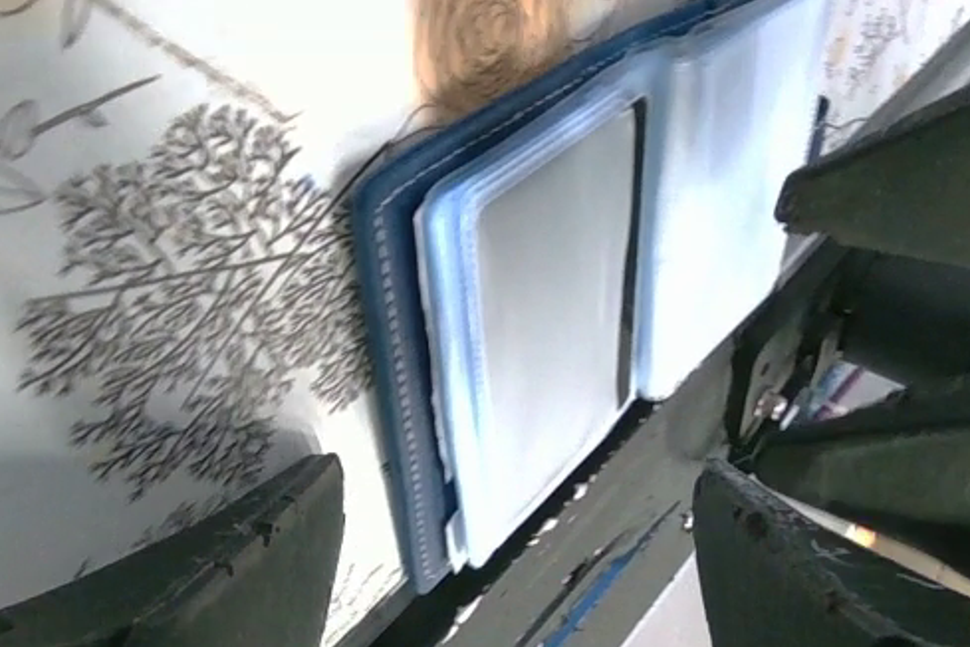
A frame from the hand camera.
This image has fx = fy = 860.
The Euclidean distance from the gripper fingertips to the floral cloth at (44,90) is 91 mm.
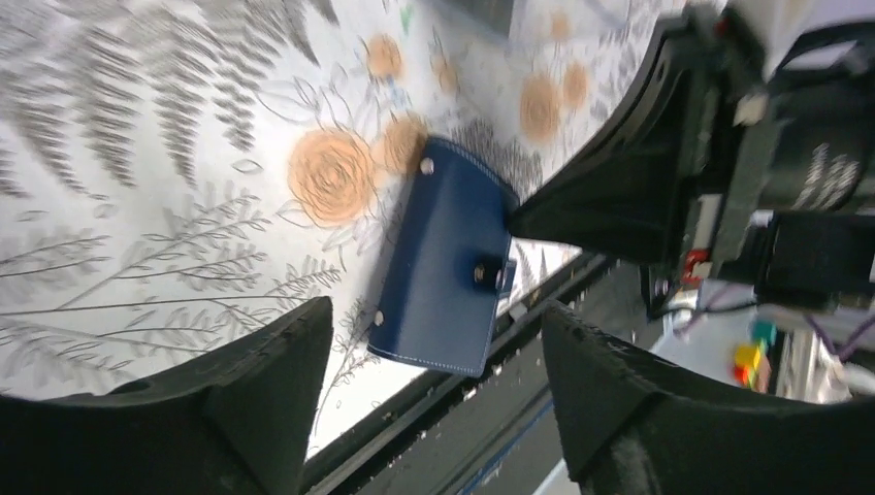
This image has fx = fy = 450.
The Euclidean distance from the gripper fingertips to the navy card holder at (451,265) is 69 mm.
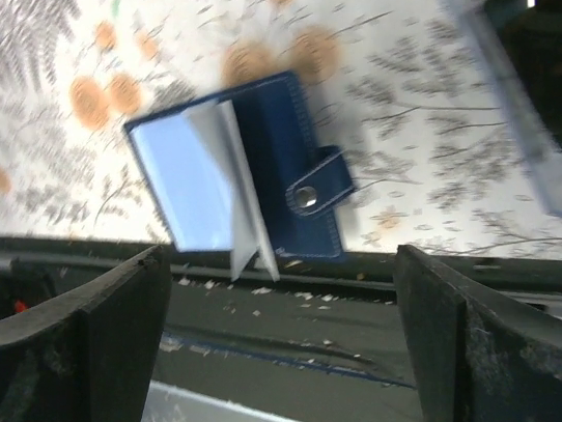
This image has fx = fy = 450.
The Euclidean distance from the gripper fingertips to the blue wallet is 85 mm.
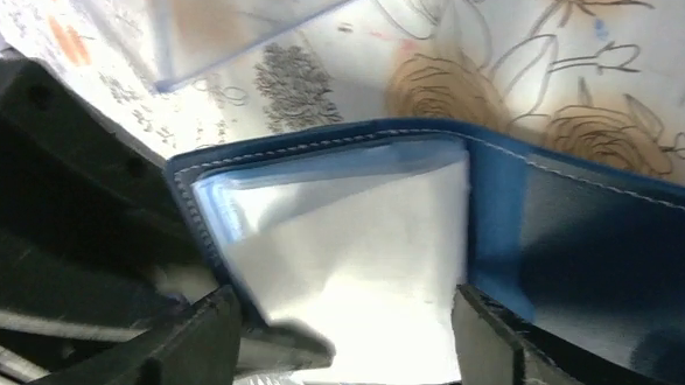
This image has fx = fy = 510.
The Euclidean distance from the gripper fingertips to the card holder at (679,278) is 83 mm.
